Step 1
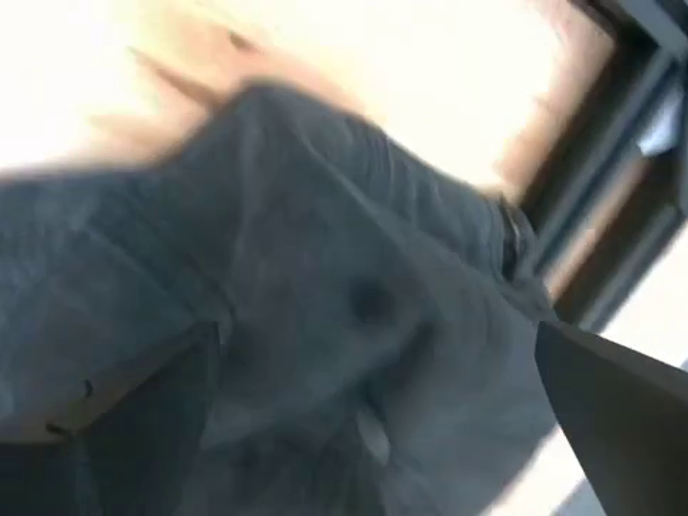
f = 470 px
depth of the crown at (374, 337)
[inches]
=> It's roughly 7.1 inches from the lens.
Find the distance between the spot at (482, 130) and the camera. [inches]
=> Approximately 7.4 inches.
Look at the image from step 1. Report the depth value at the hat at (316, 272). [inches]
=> It's roughly 6.6 inches from the lens.
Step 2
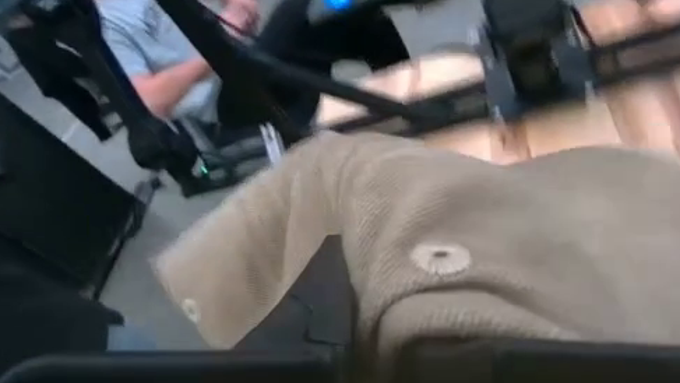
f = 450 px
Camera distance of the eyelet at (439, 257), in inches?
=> That's 3.2 inches.
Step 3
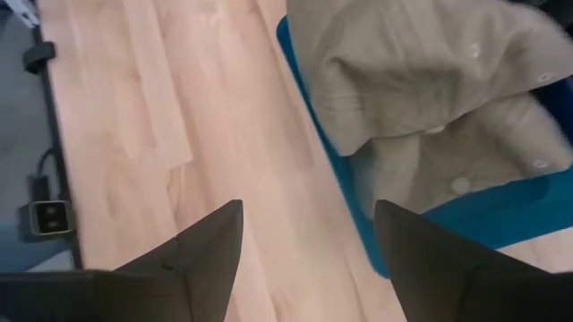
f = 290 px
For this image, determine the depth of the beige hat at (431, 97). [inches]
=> The camera is 8.4 inches from the beige hat at (431, 97).
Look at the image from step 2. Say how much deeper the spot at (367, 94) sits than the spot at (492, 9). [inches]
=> Depth difference is 5.3 inches.
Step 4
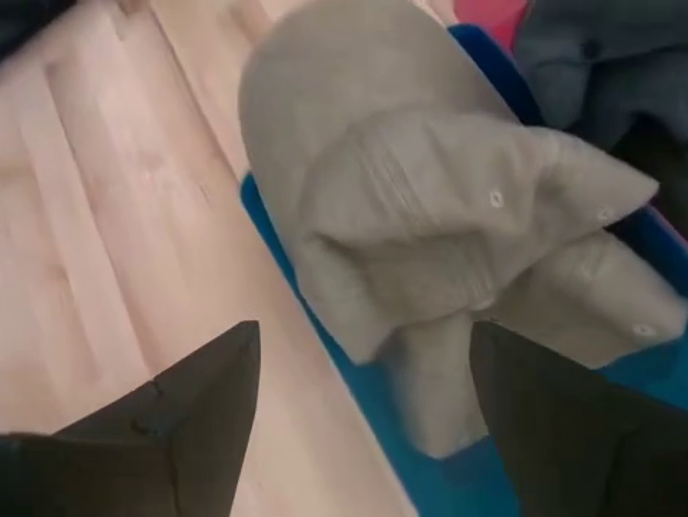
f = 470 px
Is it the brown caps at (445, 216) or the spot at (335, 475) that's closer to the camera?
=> It's the brown caps at (445, 216).
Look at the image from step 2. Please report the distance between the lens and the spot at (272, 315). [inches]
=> Approximately 2.6 inches.
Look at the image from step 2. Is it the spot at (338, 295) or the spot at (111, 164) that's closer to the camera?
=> the spot at (338, 295)
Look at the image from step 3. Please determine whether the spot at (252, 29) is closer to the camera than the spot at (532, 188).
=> nope
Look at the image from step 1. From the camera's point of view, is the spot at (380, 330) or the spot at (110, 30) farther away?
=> That would be the spot at (380, 330).
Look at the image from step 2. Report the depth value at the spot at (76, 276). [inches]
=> That's 86.5 inches.
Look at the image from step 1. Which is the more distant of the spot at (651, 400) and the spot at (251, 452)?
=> My answer is the spot at (251, 452).
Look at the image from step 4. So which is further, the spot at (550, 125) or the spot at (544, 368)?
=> The spot at (550, 125) is deeper.
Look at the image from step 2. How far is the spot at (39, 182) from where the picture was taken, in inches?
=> Approximately 81.9 inches.
